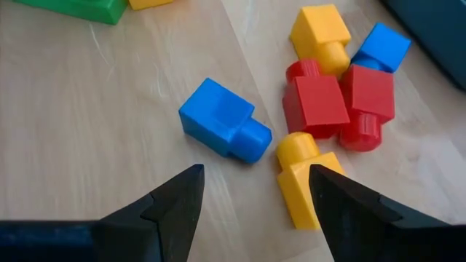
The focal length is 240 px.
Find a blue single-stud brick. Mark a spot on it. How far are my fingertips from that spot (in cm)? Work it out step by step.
Where the fingertips would meet: at (257, 172), depth ≈ 10.9 cm
Blue single-stud brick: at (223, 119), depth ≈ 14.6 cm
Ahead = object depth - fingertip depth = 14.6 - 10.9 = 3.7 cm
Right of the fingertips ≈ -1.7 cm
Down from the fingertips ≈ -2.7 cm
Straight-line distance = √(ahead² + right² + down²) = √(3.7² + (-1.7)² + (-2.7)²) = 4.9 cm
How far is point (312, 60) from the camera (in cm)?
17.0
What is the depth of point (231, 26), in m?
0.217
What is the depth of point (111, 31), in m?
0.201
